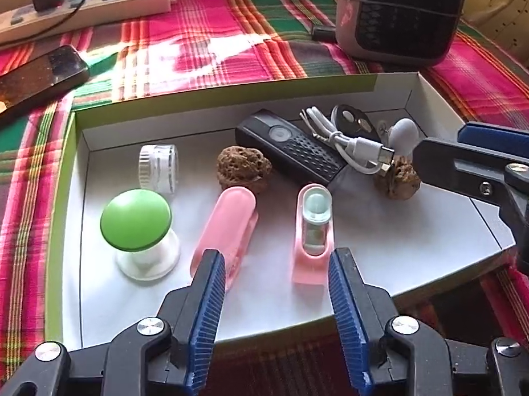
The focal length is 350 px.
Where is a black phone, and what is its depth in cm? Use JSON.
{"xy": [48, 76], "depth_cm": 25.2}
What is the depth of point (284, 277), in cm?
16.7
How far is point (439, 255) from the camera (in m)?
0.18
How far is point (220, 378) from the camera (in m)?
0.13
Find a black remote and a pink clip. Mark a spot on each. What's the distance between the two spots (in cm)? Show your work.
Black remote: pixel (292, 153), depth: about 19.2 cm
Pink clip: pixel (232, 220), depth: about 15.8 cm
Difference in the image plane: about 4.3 cm
Depth difference = 19.2 - 15.8 = 3.4 cm
Straight-line distance = sqrt(difference in the image plane^2 + depth difference^2) = sqrt(4.3^2 + 3.4^2) = 5.5 cm
